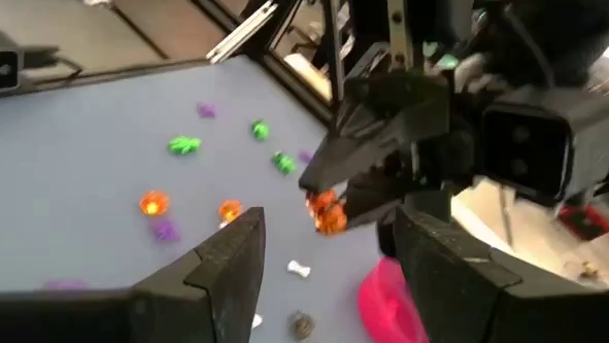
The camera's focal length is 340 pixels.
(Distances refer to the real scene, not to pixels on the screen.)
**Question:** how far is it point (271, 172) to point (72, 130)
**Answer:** Approx. 23.3 centimetres

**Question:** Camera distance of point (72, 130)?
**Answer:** Approx. 32.0 centimetres

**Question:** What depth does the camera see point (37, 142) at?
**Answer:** Approx. 29.2 centimetres

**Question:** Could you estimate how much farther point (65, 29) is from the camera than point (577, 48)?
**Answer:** Approx. 128.0 centimetres

